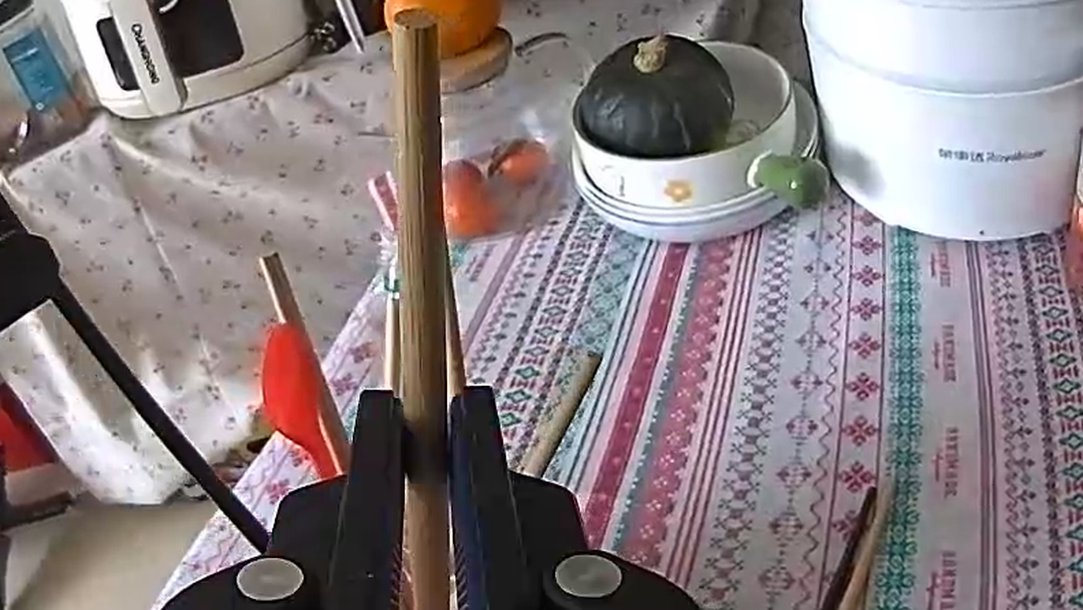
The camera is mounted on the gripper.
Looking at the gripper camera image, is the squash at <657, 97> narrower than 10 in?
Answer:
yes
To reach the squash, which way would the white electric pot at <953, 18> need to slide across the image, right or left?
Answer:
left
